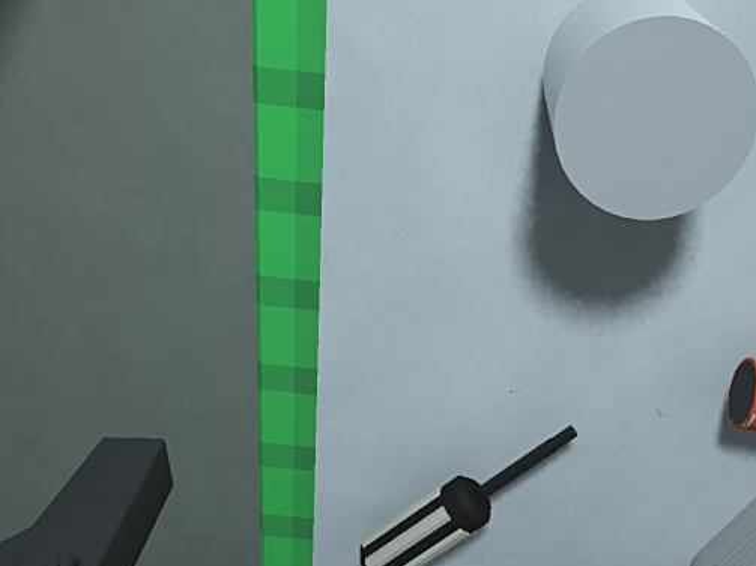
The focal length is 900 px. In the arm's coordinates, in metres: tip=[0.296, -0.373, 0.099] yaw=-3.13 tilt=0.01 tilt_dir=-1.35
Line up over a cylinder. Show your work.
Cylinder: at (648, 105)
Spot straight below the gripper: (483, 138)
Gap right in the image ≈ 0.042 m
Gap up in the image ≈ 0.027 m
Image right, in the arm's axes = (cos(yaw), sin(yaw)) = (cos(-3.13), sin(-3.13)) = (-1.000, -0.012)
Image up, in the arm's axes = (-sin(yaw), cos(yaw)) = (0.012, -1.000)
Move = gap right * image right + gap up * image up = 0.042 * (-1.000, -0.012) + 0.027 * (0.012, -1.000) = (-0.042, -0.028) m
Goal = tip + move = (0.296, -0.373) + (-0.042, -0.028) = (0.254, -0.401) m
Distance to move = sqrt((-0.042)^2 + (-0.028)^2) = 0.050 m
Lined up already (within 0.02 m)? 0.050 >= 0.02, so no
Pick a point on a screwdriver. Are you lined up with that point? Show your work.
Screwdriver: at (442, 520)
Spot straight below the gripper: (483, 138)
Gap right in the image ≈ -0.013 m
Gap up in the image ≈ -0.142 m
Image right, in the arm's axes = (cos(yaw), sin(yaw)) = (cos(-3.13), sin(-3.13)) = (-1.000, -0.012)
Image up, in the arm's axes = (-sin(yaw), cos(yaw)) = (0.012, -1.000)
Move = gap right * image right + gap up * image up = -0.013 * (-1.000, -0.012) + (-0.142) * (0.012, -1.000) = (0.011, 0.142) m
Goal = tip + move = (0.296, -0.373) + (0.011, 0.142) = (0.307, -0.231) m
Distance to move = sqrt(0.011^2 + 0.142^2) = 0.142 m
Lined up (within 0.02 m)? 0.142 >= 0.02, so no
